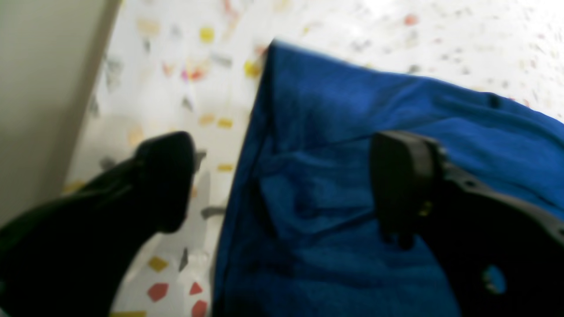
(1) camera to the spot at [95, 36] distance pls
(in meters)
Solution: 0.144 meters, roughly.
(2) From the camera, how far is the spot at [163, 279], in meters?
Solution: Its depth is about 0.134 meters.
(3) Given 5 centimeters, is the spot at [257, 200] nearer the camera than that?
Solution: no
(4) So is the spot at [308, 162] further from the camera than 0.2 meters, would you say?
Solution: no
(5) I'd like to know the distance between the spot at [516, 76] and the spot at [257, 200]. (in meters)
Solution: approx 0.294 meters
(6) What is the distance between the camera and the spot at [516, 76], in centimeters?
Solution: Depth: 24.0 centimeters.
